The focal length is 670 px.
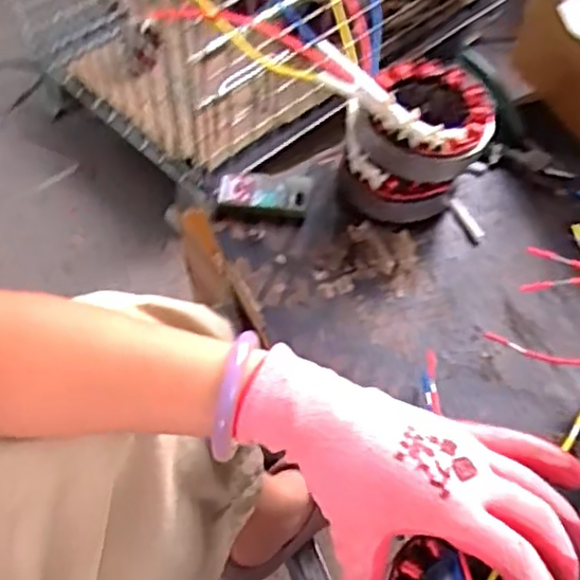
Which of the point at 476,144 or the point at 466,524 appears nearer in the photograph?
the point at 466,524

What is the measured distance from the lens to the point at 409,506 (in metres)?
0.317

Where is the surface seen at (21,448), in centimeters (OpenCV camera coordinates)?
(-15.1, 8.9, 36.1)

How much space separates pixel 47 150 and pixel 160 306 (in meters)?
1.087

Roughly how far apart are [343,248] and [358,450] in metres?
0.209

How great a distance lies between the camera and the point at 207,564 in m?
0.531

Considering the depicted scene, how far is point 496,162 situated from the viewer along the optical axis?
0.544m

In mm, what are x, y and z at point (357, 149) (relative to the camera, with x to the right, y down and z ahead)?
(45, -95, 483)

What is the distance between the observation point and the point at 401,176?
474 millimetres

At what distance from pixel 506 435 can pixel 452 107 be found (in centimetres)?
23.9

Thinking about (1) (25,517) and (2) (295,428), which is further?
(1) (25,517)

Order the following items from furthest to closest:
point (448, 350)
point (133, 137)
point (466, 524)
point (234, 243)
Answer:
1. point (133, 137)
2. point (234, 243)
3. point (448, 350)
4. point (466, 524)

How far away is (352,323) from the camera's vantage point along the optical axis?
18.13 inches

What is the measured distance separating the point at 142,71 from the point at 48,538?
37.06 inches

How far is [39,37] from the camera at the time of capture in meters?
1.455

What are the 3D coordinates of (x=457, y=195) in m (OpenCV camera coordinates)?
(0.122, -0.068, 0.521)

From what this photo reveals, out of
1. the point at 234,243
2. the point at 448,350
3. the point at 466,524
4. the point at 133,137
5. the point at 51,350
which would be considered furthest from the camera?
the point at 133,137

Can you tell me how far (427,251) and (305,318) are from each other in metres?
0.106

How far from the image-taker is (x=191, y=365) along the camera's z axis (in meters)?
0.339

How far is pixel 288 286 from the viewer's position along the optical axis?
478 mm

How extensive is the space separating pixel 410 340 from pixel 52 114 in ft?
3.832

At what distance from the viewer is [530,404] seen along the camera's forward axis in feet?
1.452

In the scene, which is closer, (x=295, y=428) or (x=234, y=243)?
(x=295, y=428)
